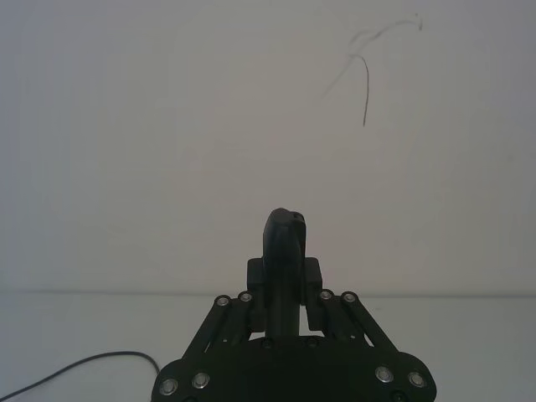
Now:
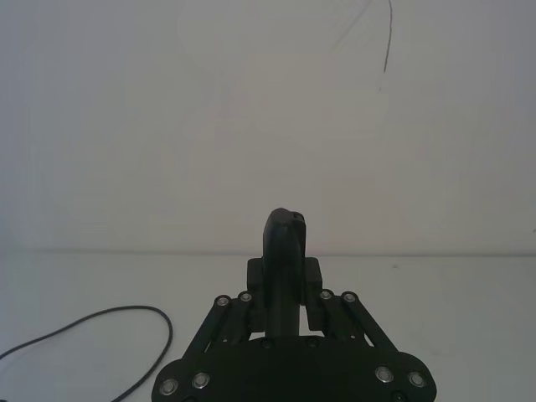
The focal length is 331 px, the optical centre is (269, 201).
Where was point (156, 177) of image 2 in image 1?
[147, 218]
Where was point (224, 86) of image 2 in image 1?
[215, 134]
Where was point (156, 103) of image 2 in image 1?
[149, 149]
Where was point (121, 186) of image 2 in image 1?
[111, 227]
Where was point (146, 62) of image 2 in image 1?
[141, 111]
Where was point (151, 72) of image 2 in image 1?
[145, 120]
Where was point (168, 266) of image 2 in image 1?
[157, 308]
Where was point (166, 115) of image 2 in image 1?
[158, 161]
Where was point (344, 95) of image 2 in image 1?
[328, 143]
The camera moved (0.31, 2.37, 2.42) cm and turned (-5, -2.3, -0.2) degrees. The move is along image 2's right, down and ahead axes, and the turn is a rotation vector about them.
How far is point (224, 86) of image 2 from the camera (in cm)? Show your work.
In image 1: (215, 134)
Lens distortion: small
Without the rotation = (215, 134) rotated by (5, 2.3, 0.2) degrees = (228, 104)
Parallax in y = 104 - 86 = 18 px
Pixels from centre = 104 - 201 = -97 px
Depth = (focal length * move down - pixels from centre * move ahead) / parallax = (331 * 2.37 - (-97) * 2.42) / 18 = (784.47 - (-234.74)) / 18 = 1019.21 / 18 = 56.6 cm
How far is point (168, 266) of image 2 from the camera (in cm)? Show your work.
In image 1: (157, 308)
Lens distortion: small
Without the rotation = (157, 308) rotated by (5, 2.3, 0.2) degrees = (174, 275)
Parallax in y = 275 - 266 = 9 px, too small to triangulate
Estimated depth ~ 62.0 cm
